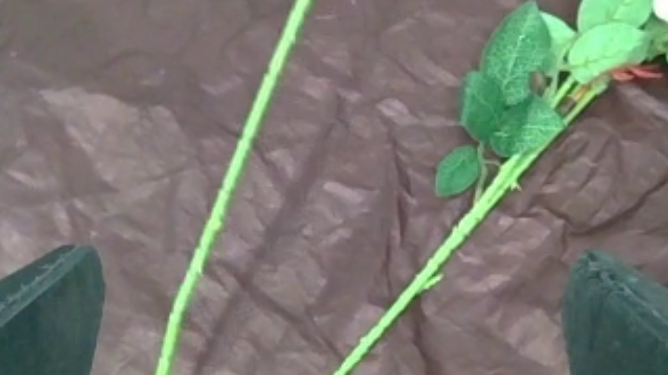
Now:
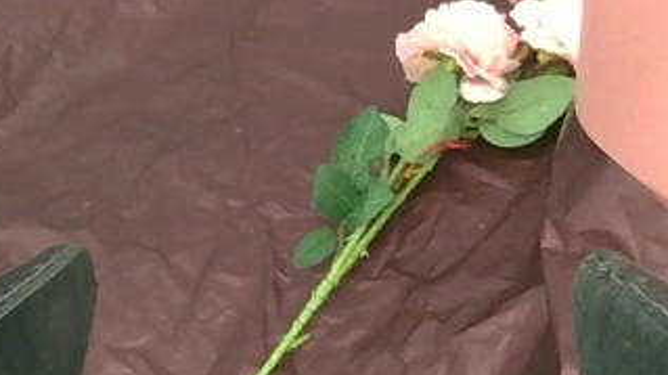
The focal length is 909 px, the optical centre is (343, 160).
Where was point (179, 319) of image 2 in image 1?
[279, 232]
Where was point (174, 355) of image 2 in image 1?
[273, 275]
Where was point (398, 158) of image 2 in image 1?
[568, 75]
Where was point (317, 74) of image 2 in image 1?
out of view
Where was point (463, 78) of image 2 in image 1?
out of view
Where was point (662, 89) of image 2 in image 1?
out of view
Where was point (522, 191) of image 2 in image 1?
out of view
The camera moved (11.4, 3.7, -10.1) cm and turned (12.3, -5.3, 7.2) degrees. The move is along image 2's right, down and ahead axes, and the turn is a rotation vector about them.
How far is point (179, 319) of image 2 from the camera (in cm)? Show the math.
In image 1: (279, 232)
Lens distortion: small
Corrected for the turn = (279, 232) rotated by (-12.3, 5.3, -7.2) degrees = (385, 437)
Shift in x = 385 - 179 = 206 px
Pixels from centre = 385 - 343 = 42 px
Depth = (focal length · move right - pixels from centre · move ahead) / shift = (909 · 11.4 - 42 · (-10.1)) / 206 = (10362.6 - (-424.2)) / 206 = 10786.8 / 206 = 52.4 cm
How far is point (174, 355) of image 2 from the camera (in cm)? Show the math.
In image 1: (273, 275)
Lens distortion: small
Corrected for the turn = (273, 275) rotated by (-12.3, 5.3, -7.2) degrees = (384, 484)
Shift in x = 384 - 174 = 210 px
Pixels from centre = 384 - 343 = 41 px
Depth = (focal length · move right - pixels from centre · move ahead) / shift = (909 · 11.4 - 41 · (-10.1)) / 210 = (10362.6 - (-414.1)) / 210 = 10776.7 / 210 = 51.3 cm
